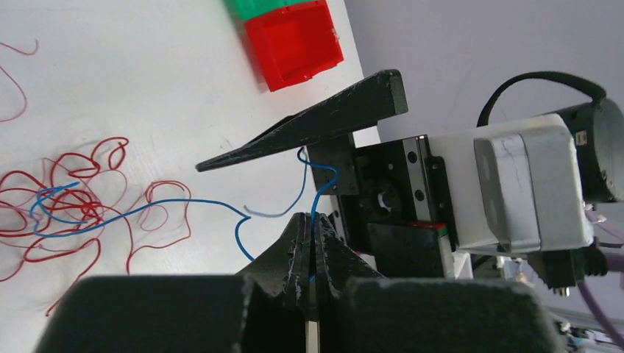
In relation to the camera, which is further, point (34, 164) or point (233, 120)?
point (233, 120)

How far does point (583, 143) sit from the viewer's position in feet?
0.496

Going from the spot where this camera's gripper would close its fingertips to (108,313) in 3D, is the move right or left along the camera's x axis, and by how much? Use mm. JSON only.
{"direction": "left", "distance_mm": 19}

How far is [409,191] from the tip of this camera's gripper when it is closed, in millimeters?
62

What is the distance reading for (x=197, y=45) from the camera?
481 millimetres

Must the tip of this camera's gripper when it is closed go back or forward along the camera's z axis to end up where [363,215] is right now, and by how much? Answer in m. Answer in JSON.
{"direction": "forward", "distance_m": 0.060}

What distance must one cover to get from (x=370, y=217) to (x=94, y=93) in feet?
1.200

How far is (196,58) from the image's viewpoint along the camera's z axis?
47.7cm

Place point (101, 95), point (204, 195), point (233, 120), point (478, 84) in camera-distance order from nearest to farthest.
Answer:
point (101, 95) → point (204, 195) → point (233, 120) → point (478, 84)

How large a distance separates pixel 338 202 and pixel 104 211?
310mm

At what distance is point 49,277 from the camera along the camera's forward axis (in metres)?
0.335

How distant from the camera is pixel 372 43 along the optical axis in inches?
33.29

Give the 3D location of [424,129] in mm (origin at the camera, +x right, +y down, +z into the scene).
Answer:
(297, -138, 878)

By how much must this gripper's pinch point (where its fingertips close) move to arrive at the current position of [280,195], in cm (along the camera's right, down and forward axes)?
(-6.6, 1.3, 44.9)

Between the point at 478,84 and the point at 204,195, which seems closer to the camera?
the point at 204,195

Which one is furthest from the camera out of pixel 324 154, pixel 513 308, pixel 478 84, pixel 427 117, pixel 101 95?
pixel 427 117

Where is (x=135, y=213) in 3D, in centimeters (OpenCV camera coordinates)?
(-23.0, 4.4, 40.3)

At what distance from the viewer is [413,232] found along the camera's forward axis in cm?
17.2

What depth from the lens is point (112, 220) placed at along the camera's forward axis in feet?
1.257

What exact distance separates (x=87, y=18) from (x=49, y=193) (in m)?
0.209

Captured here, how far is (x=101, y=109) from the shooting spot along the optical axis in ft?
1.246

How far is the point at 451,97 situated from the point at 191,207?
2.218ft

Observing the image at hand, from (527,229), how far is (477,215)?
35 mm

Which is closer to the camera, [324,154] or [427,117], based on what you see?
[324,154]

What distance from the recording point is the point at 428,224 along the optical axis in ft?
0.556

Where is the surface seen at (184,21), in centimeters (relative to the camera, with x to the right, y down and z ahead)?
(-19.5, -23.2, 46.6)

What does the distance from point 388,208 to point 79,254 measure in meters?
0.357
